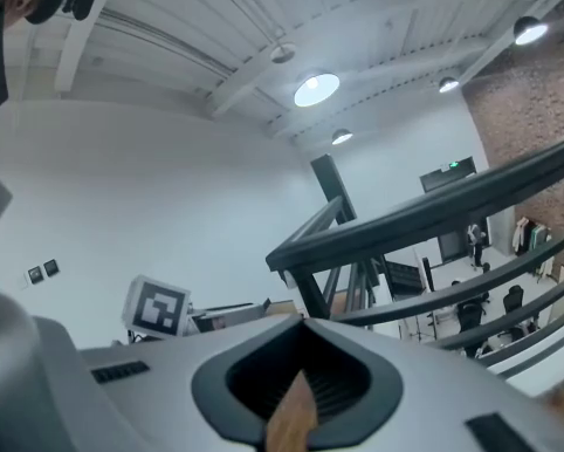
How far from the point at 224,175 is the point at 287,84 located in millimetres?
2181

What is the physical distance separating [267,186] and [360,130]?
159.29 inches

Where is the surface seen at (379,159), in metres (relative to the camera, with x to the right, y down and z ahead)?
(3.138, -2.166, 4.996)

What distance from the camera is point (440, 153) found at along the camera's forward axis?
13.774 ft

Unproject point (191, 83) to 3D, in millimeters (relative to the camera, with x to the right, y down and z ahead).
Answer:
(-1292, -1918, 1920)

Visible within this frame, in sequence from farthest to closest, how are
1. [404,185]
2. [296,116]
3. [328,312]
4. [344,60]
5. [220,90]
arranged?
[404,185], [296,116], [344,60], [220,90], [328,312]

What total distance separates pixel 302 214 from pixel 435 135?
5.218 meters

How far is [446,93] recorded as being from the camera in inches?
138.77

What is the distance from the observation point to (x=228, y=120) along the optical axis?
2.804 m

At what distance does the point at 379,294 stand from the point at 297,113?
4127mm

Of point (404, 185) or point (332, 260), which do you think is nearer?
point (332, 260)

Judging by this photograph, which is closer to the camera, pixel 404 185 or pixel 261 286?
pixel 261 286

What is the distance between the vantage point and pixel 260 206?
2.923 meters

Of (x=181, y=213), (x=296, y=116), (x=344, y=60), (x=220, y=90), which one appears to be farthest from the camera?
(x=296, y=116)

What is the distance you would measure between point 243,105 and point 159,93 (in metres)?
1.677

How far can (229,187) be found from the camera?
2431 millimetres

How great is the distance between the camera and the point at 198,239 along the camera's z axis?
5.918ft

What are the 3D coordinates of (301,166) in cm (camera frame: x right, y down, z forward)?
(57.9, -183.9, 529.2)

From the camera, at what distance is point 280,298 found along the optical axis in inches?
103.67

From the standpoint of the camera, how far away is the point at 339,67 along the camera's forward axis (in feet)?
8.709

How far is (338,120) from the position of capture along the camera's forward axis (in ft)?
16.730

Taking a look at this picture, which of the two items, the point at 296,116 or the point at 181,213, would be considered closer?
the point at 181,213

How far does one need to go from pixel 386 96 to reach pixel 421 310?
263.27 inches
